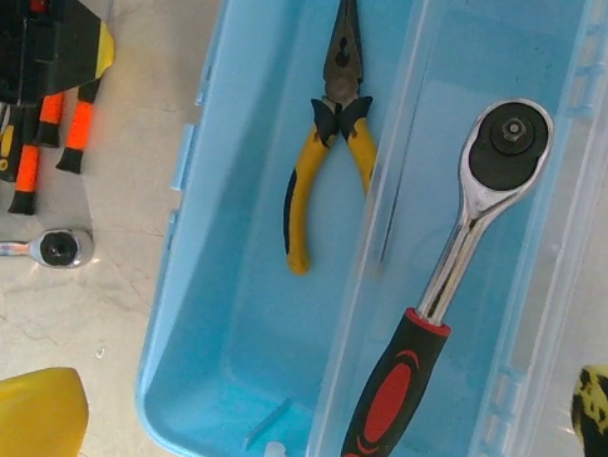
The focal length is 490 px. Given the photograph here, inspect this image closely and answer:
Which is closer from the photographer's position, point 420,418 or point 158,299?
point 158,299

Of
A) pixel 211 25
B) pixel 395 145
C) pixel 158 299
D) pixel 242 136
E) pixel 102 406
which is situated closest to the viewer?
pixel 395 145

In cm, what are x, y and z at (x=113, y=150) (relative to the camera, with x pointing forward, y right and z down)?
(33.2, -12.8, -5.3)

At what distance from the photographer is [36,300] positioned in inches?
13.99

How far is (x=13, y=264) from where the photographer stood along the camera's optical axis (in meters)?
0.364

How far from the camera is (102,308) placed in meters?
0.336

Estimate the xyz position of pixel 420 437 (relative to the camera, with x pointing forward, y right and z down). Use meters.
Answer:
(0.261, 0.062, 0.110)

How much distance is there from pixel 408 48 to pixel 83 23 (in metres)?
0.191

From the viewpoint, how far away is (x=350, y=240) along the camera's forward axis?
0.891 ft

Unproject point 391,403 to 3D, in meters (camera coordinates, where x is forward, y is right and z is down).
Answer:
(0.177, 0.032, 0.062)

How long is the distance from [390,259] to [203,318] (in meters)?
0.105

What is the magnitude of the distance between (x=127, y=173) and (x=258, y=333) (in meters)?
0.138

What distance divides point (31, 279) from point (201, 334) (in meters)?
0.166

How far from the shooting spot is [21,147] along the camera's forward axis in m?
0.347

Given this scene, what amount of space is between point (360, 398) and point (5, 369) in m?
0.301

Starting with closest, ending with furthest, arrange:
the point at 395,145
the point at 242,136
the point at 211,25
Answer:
the point at 395,145
the point at 242,136
the point at 211,25

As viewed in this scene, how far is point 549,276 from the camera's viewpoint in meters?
0.169

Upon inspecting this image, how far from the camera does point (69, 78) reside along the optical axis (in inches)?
10.38

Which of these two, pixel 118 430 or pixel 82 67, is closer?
pixel 82 67

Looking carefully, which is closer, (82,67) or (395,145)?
(395,145)

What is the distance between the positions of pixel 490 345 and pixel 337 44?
0.586 feet

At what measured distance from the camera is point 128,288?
12.93 inches

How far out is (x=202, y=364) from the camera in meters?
0.275
